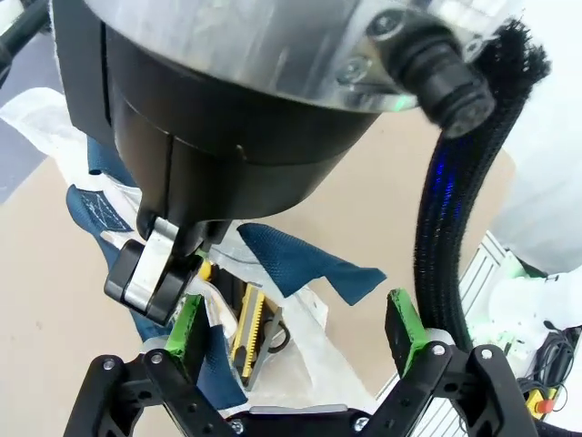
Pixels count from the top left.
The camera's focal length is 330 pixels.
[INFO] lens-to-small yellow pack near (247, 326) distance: 0.39 m
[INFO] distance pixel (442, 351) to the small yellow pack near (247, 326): 0.32 m
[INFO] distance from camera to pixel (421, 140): 0.54 m
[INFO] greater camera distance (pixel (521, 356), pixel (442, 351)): pixel (521, 356)
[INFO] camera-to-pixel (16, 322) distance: 0.34 m
